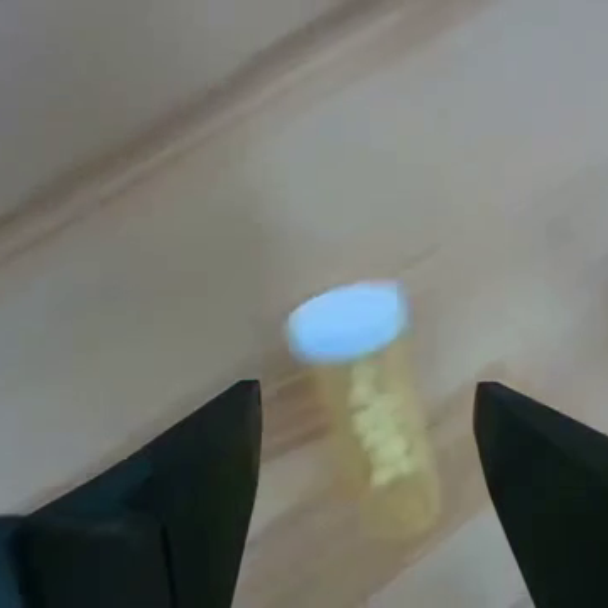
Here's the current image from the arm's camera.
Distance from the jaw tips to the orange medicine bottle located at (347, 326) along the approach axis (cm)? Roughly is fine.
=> About 3 cm.
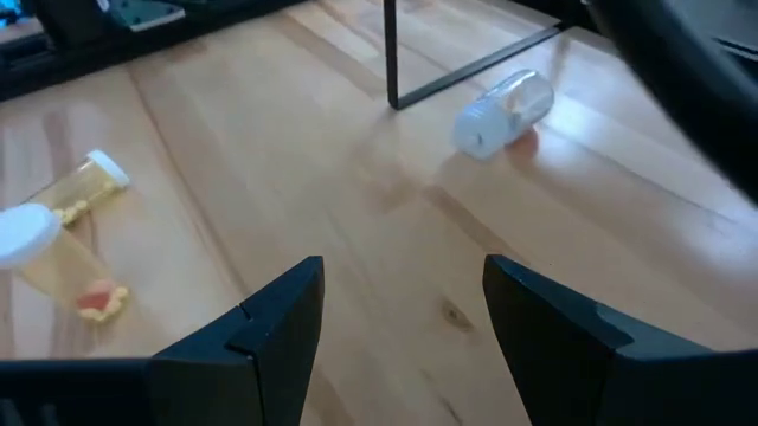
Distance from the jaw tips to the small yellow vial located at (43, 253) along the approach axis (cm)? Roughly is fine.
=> About 3 cm.
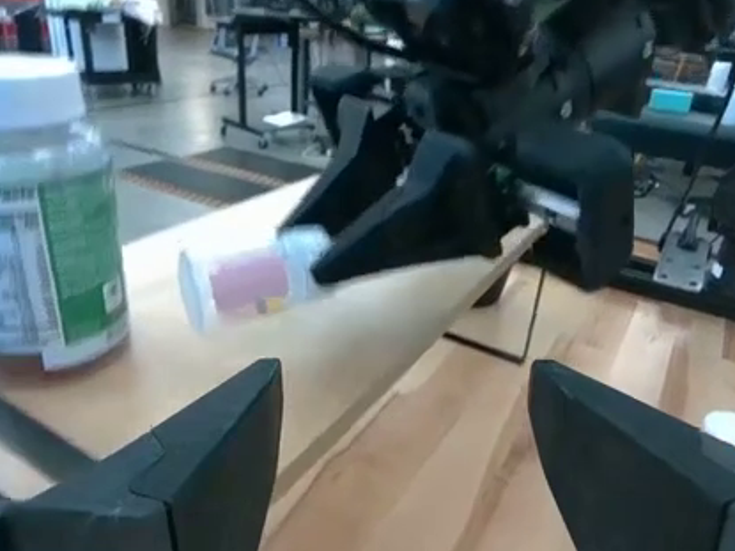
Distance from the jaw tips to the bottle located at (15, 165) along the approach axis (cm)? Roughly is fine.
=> About 9 cm.
